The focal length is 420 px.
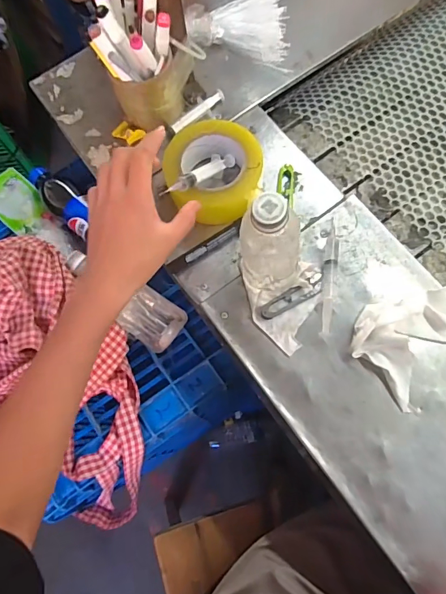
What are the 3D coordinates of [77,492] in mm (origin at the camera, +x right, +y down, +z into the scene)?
(-195, 263, 558)

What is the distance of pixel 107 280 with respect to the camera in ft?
1.27

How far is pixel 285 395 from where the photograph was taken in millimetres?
467

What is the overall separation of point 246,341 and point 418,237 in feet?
0.91

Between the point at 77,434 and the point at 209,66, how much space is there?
0.56 meters

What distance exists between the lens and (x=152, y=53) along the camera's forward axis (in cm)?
49.1

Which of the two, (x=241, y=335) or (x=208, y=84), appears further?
(x=208, y=84)

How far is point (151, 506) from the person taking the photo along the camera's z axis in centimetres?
115.9

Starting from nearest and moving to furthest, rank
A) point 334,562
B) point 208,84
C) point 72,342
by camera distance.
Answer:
point 72,342 < point 334,562 < point 208,84

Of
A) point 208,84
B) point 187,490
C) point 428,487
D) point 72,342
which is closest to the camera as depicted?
point 72,342

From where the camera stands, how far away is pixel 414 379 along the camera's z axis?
18.40 inches

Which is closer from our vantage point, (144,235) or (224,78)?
(144,235)

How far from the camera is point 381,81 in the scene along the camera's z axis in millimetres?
634

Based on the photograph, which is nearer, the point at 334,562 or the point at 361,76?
the point at 334,562

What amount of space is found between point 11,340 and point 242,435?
2.537 ft

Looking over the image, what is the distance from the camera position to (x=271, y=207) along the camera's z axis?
1.113ft

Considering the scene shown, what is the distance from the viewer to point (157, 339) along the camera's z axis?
0.56 m

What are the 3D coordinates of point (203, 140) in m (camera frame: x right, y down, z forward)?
(-0.025, -0.199, 0.527)

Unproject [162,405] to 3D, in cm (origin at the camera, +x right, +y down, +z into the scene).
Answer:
(-8.4, 15.1, 57.9)

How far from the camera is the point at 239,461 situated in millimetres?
1123

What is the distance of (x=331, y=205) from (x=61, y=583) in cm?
118.6

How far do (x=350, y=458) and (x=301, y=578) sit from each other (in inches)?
7.38

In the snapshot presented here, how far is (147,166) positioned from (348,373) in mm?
311
